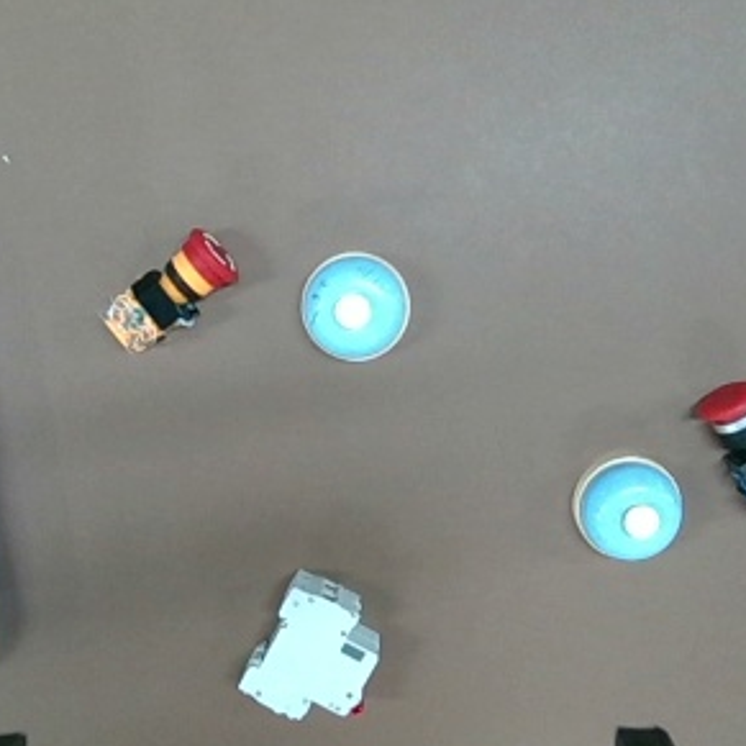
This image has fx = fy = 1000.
Checking: how far is the white breaker at (316,660) from my camera right now? Give it in mm. 592 mm
Grasp planning: width of the white breaker at (316,660)? Give it in mm. 61 mm
